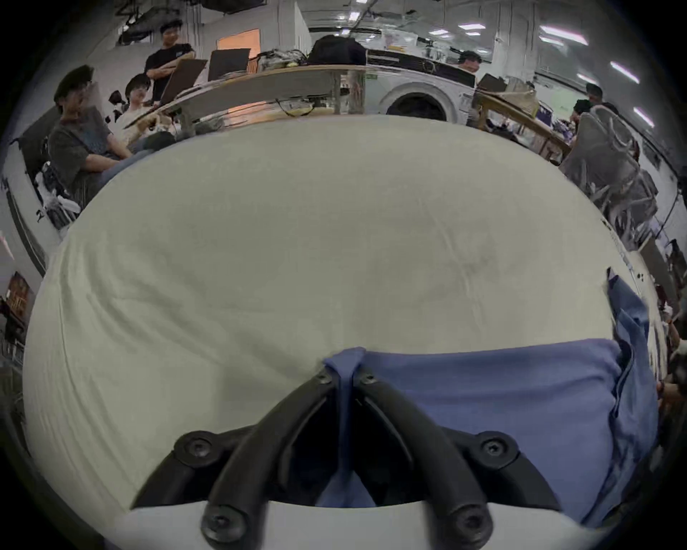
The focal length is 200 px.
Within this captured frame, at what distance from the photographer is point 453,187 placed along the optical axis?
0.219 meters

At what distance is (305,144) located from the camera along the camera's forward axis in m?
0.301

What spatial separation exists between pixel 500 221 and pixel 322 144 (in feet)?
0.952

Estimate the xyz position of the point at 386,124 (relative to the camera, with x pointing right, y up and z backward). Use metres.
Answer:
(0.111, 0.391, -0.426)

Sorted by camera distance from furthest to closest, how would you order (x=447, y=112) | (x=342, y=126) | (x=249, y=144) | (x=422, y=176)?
(x=447, y=112), (x=342, y=126), (x=249, y=144), (x=422, y=176)

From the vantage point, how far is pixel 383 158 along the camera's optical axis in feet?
0.852

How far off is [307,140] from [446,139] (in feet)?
1.072

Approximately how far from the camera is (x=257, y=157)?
0.268m

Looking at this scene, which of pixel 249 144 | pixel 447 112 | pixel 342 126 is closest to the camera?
pixel 249 144

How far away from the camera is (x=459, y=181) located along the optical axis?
23.3 cm

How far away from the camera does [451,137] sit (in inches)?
15.99

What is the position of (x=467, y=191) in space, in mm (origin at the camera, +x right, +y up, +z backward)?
(159, 109, -217)

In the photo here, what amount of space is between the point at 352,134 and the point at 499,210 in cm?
30.6

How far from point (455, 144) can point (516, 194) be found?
0.706 feet

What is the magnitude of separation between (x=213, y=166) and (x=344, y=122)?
0.340 meters

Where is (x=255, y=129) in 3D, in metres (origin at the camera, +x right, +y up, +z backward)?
(-0.237, 0.391, -0.421)

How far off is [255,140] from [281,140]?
0.071 m

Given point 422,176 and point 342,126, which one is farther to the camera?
point 342,126

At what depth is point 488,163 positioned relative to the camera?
0.307m

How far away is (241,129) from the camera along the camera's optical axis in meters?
0.449

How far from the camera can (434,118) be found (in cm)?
79.7

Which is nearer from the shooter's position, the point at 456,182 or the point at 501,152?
the point at 456,182

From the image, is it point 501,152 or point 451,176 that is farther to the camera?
point 501,152
